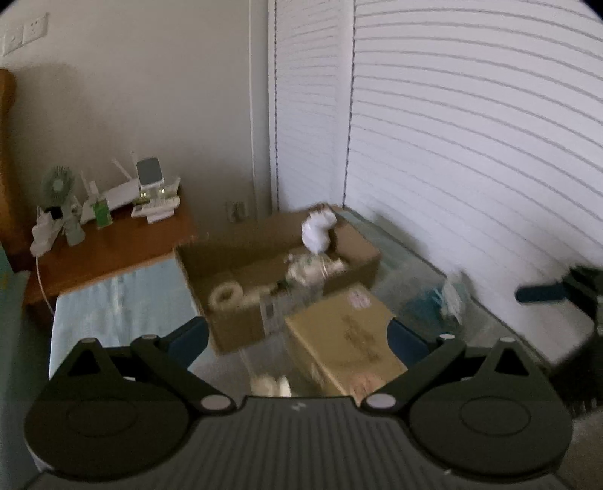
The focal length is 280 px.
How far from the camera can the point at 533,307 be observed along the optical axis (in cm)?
26.8

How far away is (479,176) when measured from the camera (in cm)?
30.4

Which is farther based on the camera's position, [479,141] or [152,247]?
[152,247]

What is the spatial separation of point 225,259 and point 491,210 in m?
0.37

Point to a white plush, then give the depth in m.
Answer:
(317, 230), 0.389 m

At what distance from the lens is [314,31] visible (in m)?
0.52

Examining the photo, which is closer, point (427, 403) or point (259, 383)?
point (427, 403)

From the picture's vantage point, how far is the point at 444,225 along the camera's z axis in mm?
384

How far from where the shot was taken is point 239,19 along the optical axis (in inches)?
26.07

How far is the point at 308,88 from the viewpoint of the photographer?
2.078ft

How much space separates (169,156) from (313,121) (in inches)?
19.13

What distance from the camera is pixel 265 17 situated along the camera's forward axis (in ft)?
2.20

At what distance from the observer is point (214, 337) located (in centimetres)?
26.1

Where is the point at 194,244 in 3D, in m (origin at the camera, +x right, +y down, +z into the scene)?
(-0.132, -0.011, 0.342)

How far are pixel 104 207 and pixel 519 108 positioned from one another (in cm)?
85.1

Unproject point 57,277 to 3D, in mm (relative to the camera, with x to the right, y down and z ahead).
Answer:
(-544, 56, 457)

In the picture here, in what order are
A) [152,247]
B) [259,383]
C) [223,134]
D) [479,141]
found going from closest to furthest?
[259,383], [479,141], [152,247], [223,134]

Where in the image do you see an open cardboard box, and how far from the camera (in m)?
(241, 328), 0.274 m

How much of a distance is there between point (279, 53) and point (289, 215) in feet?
2.09
